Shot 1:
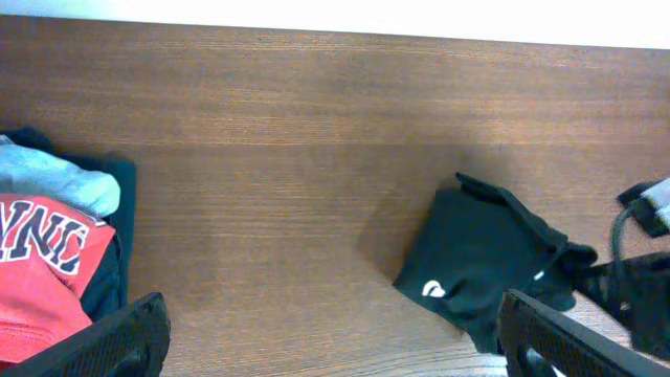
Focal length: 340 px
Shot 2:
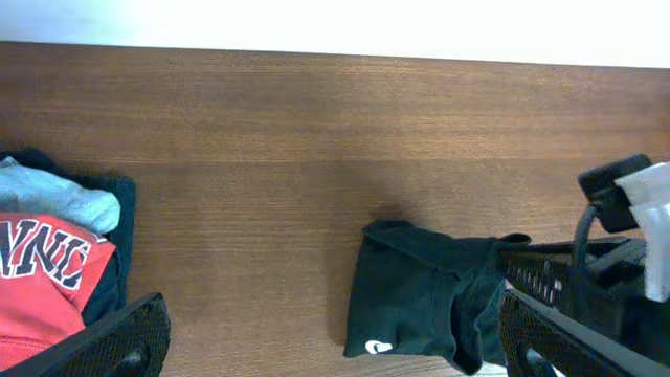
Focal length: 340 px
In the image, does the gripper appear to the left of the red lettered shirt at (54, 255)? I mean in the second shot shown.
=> No
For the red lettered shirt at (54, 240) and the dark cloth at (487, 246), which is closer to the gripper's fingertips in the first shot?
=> red lettered shirt
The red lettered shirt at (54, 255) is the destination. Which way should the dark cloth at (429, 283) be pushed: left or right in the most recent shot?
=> left
